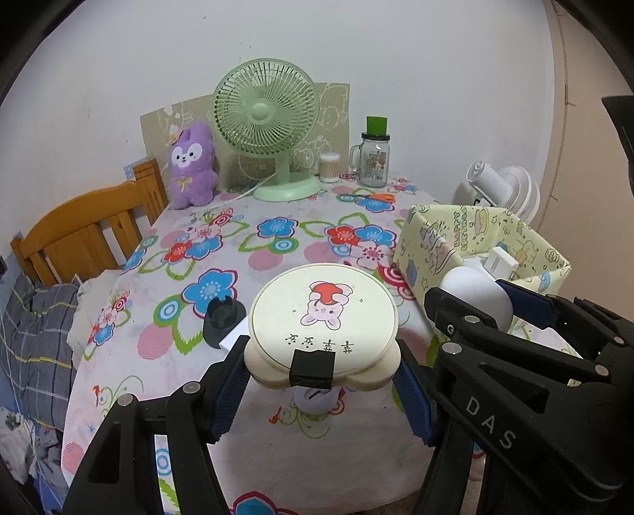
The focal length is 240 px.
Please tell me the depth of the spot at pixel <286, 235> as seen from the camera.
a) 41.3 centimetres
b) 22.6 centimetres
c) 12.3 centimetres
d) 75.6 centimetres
a) 41.3 centimetres
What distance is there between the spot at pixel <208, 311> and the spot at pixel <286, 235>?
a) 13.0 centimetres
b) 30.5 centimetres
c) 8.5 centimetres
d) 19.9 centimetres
d) 19.9 centimetres
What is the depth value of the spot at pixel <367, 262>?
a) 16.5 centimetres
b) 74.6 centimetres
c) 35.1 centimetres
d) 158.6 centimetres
c) 35.1 centimetres
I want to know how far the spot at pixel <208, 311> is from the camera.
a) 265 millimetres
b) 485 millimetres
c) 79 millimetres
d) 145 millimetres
a) 265 millimetres
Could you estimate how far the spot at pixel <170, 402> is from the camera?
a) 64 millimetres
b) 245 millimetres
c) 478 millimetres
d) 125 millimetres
a) 64 millimetres
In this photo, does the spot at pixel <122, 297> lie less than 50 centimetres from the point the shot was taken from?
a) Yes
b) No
a) Yes
